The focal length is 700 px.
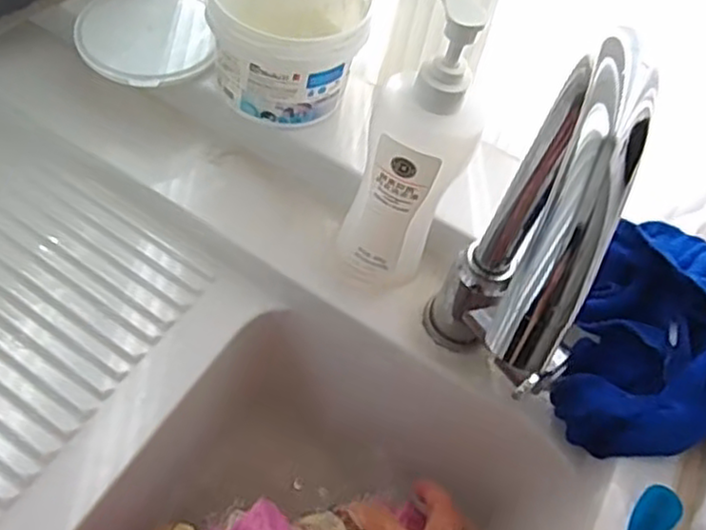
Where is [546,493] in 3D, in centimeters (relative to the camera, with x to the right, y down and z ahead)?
(12.8, 15.1, 49.9)

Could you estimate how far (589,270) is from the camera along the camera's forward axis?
0.230 metres

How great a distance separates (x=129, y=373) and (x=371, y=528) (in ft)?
0.612

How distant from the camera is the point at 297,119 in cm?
53.5

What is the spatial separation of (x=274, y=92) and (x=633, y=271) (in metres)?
0.275

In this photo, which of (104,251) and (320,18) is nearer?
(104,251)

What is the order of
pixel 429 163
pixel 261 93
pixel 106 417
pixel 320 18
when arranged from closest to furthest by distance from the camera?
pixel 429 163, pixel 106 417, pixel 261 93, pixel 320 18

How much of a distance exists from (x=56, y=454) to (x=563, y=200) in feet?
1.172

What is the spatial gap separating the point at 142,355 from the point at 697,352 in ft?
1.177

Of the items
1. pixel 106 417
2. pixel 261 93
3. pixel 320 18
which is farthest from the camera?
pixel 320 18

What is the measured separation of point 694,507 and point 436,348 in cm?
18.1

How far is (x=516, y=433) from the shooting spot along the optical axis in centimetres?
51.4

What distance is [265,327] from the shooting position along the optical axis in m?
0.534

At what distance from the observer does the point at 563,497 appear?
49.1 cm

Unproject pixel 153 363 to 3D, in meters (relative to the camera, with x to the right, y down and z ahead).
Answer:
(-0.138, 0.066, 0.487)

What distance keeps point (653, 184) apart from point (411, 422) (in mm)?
260

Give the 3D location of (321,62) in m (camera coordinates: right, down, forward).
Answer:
(-0.024, -0.147, 0.495)

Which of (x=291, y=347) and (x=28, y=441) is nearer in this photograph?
(x=28, y=441)

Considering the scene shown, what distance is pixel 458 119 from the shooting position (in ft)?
1.346

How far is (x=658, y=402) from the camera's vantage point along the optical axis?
443 mm

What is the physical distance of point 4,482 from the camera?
42.2cm

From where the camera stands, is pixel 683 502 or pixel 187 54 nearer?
pixel 683 502

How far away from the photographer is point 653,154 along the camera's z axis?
536 mm
